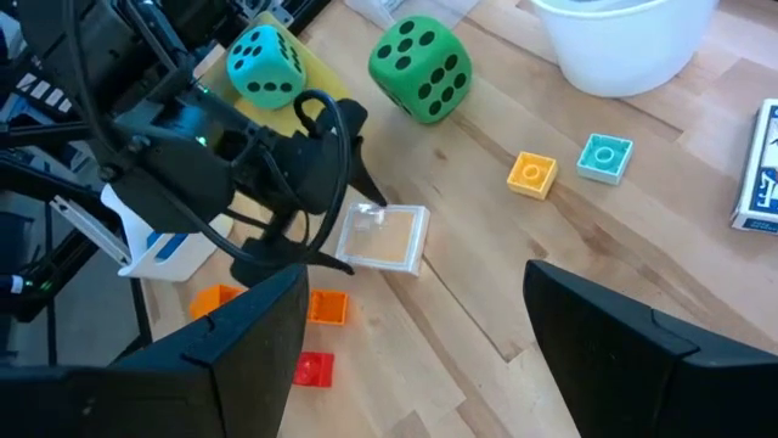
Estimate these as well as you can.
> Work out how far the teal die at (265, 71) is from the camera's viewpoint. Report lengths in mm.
522 millimeters.
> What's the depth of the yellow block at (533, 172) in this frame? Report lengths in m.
Roughly 0.346 meters from the viewpoint.
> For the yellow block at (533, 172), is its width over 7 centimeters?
no
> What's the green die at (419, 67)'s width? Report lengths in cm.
The green die at (419, 67): about 10.4 centimeters.
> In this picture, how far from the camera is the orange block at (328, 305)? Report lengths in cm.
39.6 centimeters from the camera.
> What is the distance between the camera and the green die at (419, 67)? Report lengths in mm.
375 millimeters from the camera.
